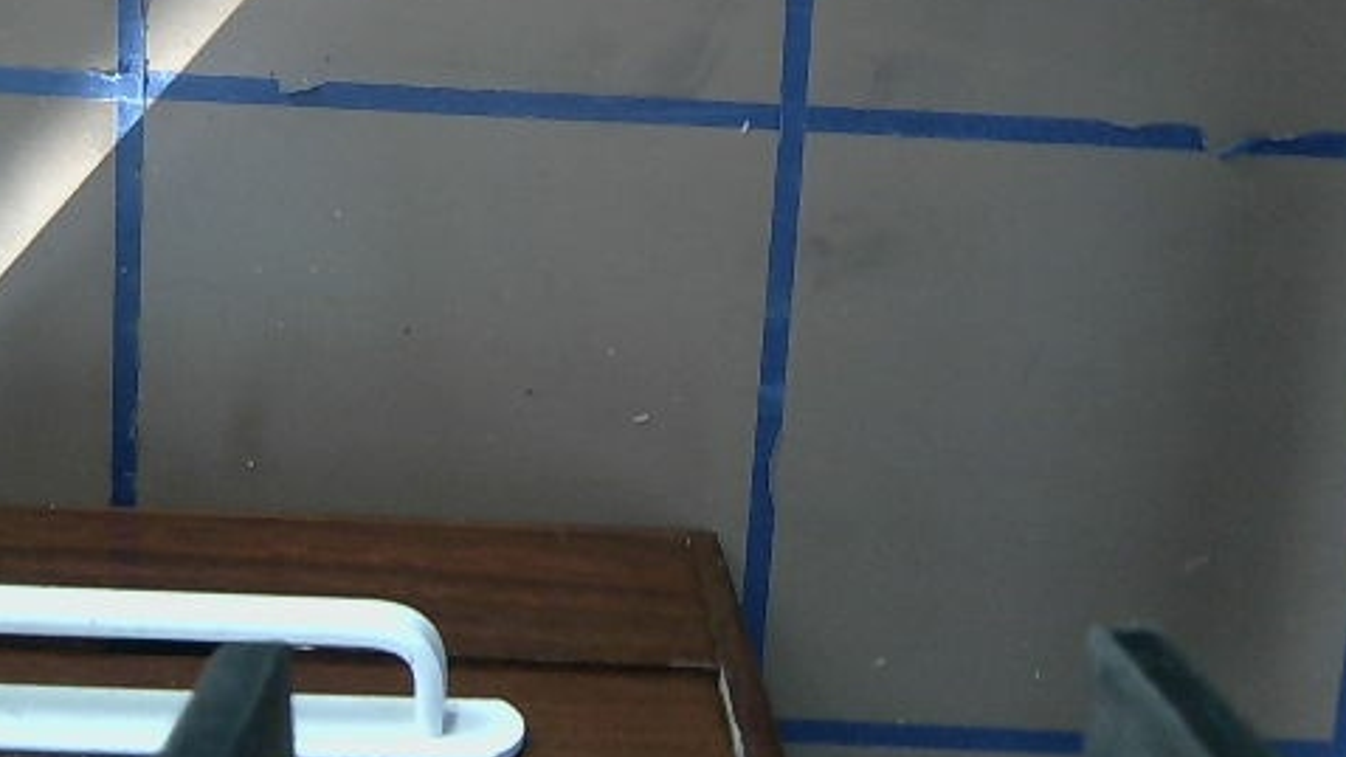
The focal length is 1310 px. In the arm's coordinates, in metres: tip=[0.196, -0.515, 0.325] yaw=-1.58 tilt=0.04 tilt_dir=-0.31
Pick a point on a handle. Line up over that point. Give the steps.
Handle: pixel (114, 609)
Going straight down, the gripper lands at: (612, 290)
Gap right in the image ~ -0.130 m
Gap up in the image ~ -0.055 m
Image right, in the arm's axes = (cos(yaw), sin(yaw)) = (cos(-1.58), sin(-1.58)) = (-0.009, -1.000)
Image up, in the arm's axes = (-sin(yaw), cos(yaw)) = (1.000, -0.009)
Move = gap right * image right + gap up * image up = -0.130 * (-0.009, -1.000) + (-0.055) * (1.000, -0.009) = (-0.054, 0.130) m
New position = tip + move = (0.196, -0.515) + (-0.054, 0.130) = (0.142, -0.385) m
Distance to move = sqrt((-0.054)**2 + 0.130**2) = 0.141 m
Lined up to begin with (within 0.02 m)? 0.141 >= 0.02, so no
